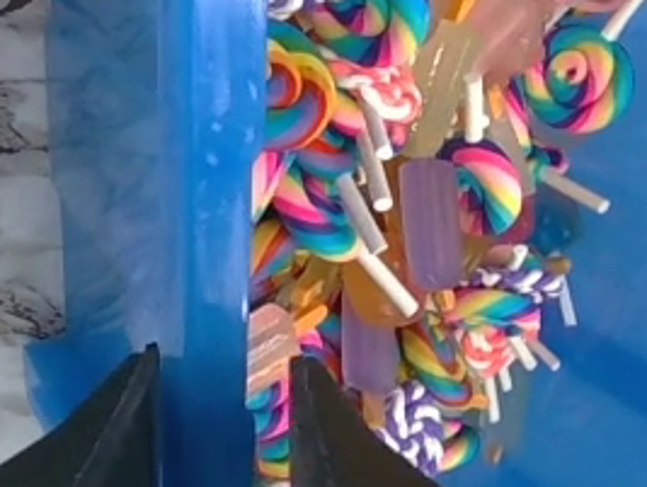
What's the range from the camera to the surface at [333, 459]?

around 0.099 m

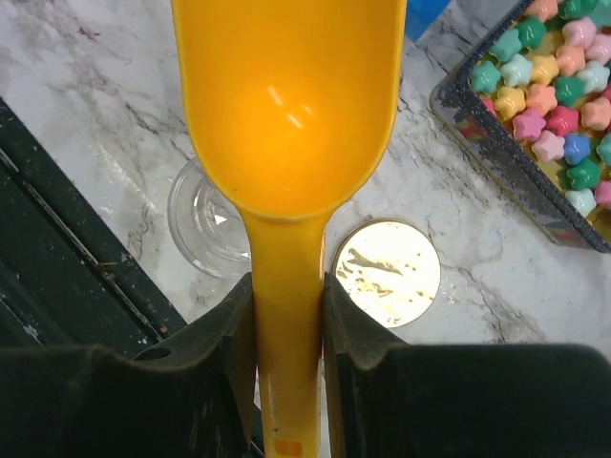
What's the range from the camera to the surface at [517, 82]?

around 0.277 m

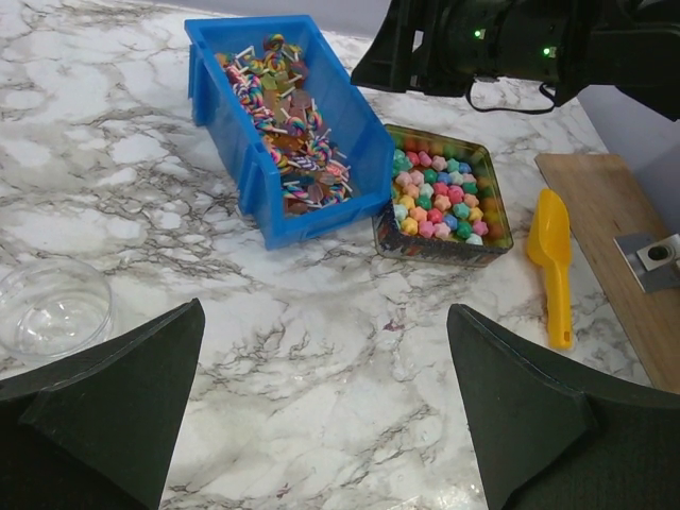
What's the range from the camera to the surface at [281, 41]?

around 0.486 m

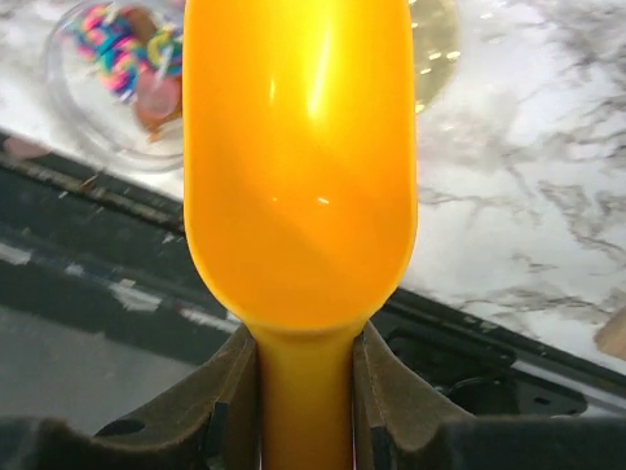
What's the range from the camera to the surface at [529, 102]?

around 0.293 m

